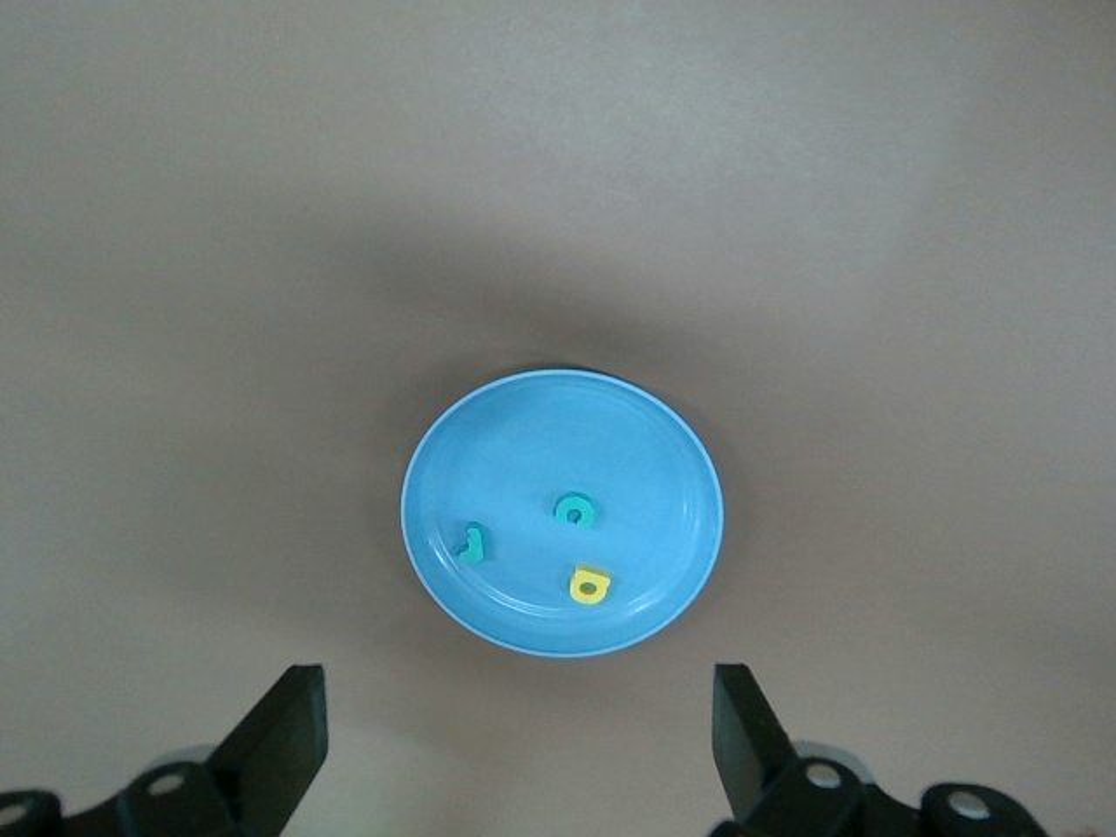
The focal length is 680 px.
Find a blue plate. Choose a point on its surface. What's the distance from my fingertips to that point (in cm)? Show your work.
Where the fingertips would meet: pixel (521, 681), depth ≈ 16.4 cm
Blue plate: pixel (564, 510), depth ≈ 43.0 cm
Forward = object depth − fingertip depth = 43.0 − 16.4 = 26.6 cm
Right of the fingertips ≈ 1.1 cm
Down from the fingertips ≈ -0.9 cm
Straight-line distance = √(forward² + right² + down²) = √(26.6² + 1.1² + (-0.9)²) = 26.6 cm
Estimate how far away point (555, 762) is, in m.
0.516
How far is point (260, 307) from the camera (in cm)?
40.3
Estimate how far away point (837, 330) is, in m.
0.397
